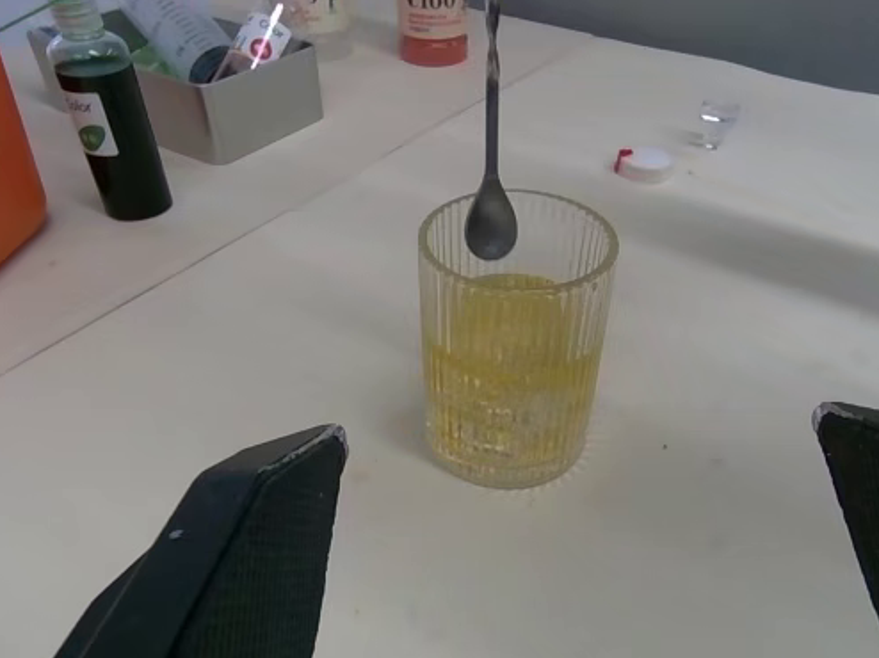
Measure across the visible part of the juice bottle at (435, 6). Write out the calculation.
True size ≈ 5.6 cm
Edge pixels: (399, 6), (465, 6)
Size in pixels = 465 − 399 = 66 px
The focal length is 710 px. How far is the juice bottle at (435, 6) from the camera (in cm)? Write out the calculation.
Distance = focal length × true size ÷ size in pixels = 710 × 5.6 ÷ 66 = 60.2 cm
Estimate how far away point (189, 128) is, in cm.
45.8
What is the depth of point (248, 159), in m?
0.480
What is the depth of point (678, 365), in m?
0.337
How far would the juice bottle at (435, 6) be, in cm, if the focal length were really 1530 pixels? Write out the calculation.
Distance = focal length × true size ÷ size in pixels = 1530 × 5.6 ÷ 66 = 129.8 cm
